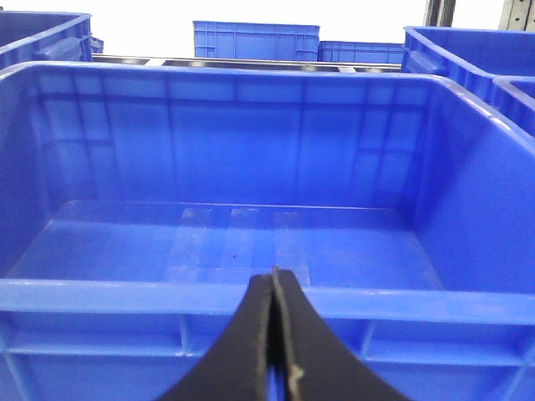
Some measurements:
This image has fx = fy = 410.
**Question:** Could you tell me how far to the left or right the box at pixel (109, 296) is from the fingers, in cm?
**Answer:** Left by 6.6 cm

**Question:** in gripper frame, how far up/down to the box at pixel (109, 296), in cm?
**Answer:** Down by 2.8 cm

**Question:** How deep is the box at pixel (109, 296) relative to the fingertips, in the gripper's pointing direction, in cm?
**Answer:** Approx. 4.5 cm

